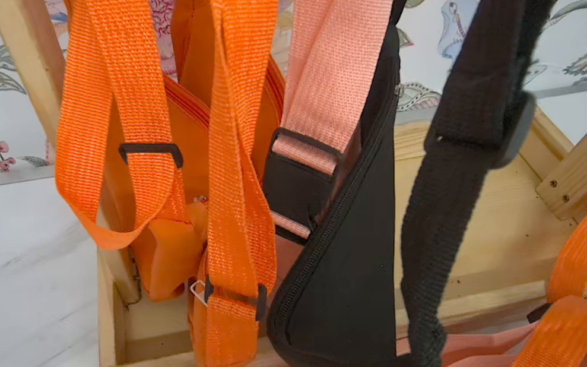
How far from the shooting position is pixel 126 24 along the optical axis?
0.156 meters

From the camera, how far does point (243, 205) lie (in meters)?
0.168

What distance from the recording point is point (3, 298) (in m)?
0.375

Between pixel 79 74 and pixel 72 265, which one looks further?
pixel 72 265

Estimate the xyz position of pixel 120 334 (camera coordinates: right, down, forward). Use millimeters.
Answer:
(-165, 134, 343)

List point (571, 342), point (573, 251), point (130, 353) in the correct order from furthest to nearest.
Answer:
point (573, 251)
point (130, 353)
point (571, 342)

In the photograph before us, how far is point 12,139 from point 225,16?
0.492 metres

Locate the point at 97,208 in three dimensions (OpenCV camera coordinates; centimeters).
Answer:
(-9.8, 1.1, 18.3)

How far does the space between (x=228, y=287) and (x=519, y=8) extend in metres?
0.135

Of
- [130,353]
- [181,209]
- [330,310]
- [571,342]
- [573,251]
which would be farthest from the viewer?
[573,251]

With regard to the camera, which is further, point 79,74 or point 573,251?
point 573,251

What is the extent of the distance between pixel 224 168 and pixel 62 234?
1.241 ft

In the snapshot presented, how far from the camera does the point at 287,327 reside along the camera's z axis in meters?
0.214

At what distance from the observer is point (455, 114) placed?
13.0 cm

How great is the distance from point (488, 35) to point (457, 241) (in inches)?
2.03

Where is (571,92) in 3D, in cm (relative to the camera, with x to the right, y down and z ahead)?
(42.3, -12.4, 75.9)

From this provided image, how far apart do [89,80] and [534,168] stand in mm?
574

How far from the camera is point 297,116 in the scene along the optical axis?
0.230 metres

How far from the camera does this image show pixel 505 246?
0.508m

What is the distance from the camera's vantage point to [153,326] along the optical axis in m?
0.379

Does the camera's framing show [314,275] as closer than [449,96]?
No

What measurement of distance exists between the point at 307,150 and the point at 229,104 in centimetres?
8.3

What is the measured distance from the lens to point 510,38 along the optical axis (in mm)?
117
